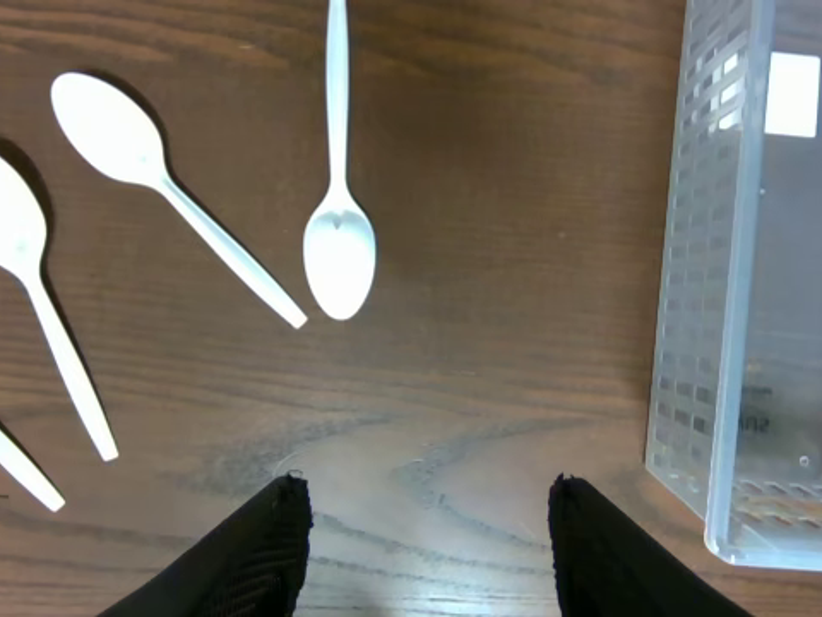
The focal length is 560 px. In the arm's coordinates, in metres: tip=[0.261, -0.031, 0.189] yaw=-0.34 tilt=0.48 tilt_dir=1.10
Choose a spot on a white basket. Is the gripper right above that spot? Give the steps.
White basket: at (809, 422)
Going straight down, the gripper lands at: (396, 380)
Gap right in the picture: about 0.230 m
Gap up in the picture: about -0.023 m
Picture right, in the arm's axes = (cos(yaw), sin(yaw)) = (cos(-0.34), sin(-0.34)) = (0.943, -0.333)
Picture up, in the arm's axes = (-sin(yaw), cos(yaw)) = (0.333, 0.943)
Move = gap right * picture right + gap up * picture up = 0.230 * (0.943, -0.333) + (-0.023) * (0.333, 0.943) = (0.209, -0.098) m
New position = tip + move = (0.261, -0.031) + (0.209, -0.098) = (0.470, -0.129) m
Distance to move = sqrt(0.209^2 + (-0.098)^2) = 0.231 m
Lined up (within 0.02 m)? 0.231 >= 0.02, so no
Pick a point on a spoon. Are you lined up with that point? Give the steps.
Spoon: at (108, 129)
Going straight down, the gripper lands at: (396, 380)
Gap right in the picture: about -0.148 m
Gap up in the picture: about 0.129 m
Picture right, in the arm's axes = (cos(yaw), sin(yaw)) = (cos(-0.34), sin(-0.34)) = (0.943, -0.333)
Picture up, in the arm's axes = (-sin(yaw), cos(yaw)) = (0.333, 0.943)
Move = gap right * picture right + gap up * picture up = -0.148 * (0.943, -0.333) + 0.129 * (0.333, 0.943) = (-0.097, 0.171) m
New position = tip + move = (0.261, -0.031) + (-0.097, 0.171) = (0.164, 0.140) m
Distance to move = sqrt((-0.097)^2 + 0.171^2) = 0.197 m
Lined up (within 0.02 m)? 0.197 >= 0.02, so no
